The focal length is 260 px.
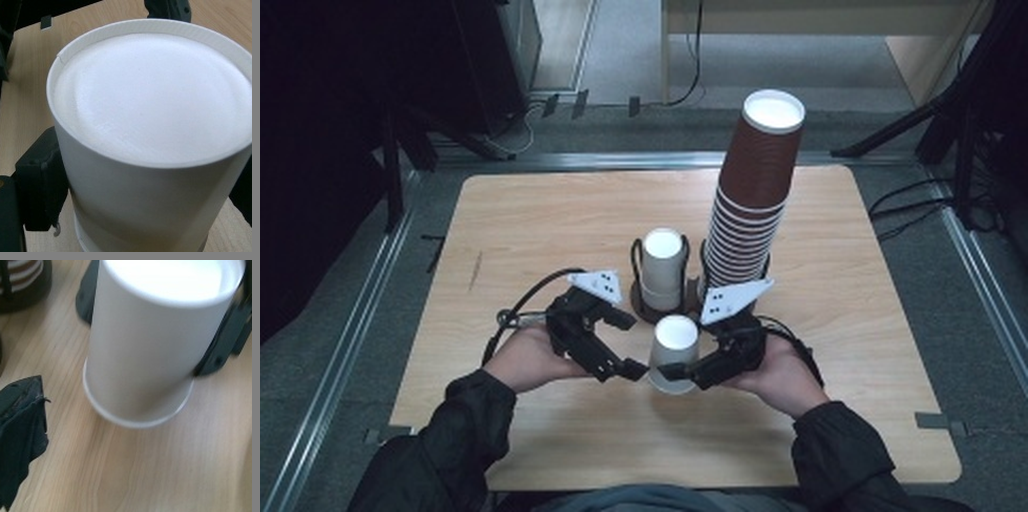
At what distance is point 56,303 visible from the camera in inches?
9.83

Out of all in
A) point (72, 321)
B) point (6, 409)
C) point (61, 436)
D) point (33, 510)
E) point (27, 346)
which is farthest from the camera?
point (72, 321)

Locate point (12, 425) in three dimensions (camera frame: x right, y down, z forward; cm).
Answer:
(-3.2, 1.1, 7.1)

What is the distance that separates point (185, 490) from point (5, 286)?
22.3 cm

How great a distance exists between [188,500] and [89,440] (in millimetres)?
95

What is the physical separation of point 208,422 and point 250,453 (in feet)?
0.159

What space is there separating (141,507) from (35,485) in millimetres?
81

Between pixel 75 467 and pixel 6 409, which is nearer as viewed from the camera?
pixel 6 409

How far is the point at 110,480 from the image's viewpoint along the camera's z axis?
199 millimetres

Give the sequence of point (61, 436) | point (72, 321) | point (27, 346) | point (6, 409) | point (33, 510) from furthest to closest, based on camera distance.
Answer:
point (72, 321)
point (27, 346)
point (61, 436)
point (33, 510)
point (6, 409)

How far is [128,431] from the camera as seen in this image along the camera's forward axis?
0.717 ft

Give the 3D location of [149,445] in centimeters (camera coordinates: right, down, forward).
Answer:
(2.0, 5.0, 21.9)

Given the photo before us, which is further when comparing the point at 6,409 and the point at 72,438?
the point at 72,438

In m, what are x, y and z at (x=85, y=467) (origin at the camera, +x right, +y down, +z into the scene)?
(-0.031, 0.063, 0.198)

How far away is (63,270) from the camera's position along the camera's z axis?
26.8 cm

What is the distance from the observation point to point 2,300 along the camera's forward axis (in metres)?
0.222

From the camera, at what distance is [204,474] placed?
221mm

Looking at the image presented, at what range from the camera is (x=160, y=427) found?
228 millimetres

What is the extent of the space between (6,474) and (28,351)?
0.170 metres

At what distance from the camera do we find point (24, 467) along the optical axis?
80mm

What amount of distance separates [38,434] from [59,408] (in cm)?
12.6

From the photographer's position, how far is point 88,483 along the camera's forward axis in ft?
0.637
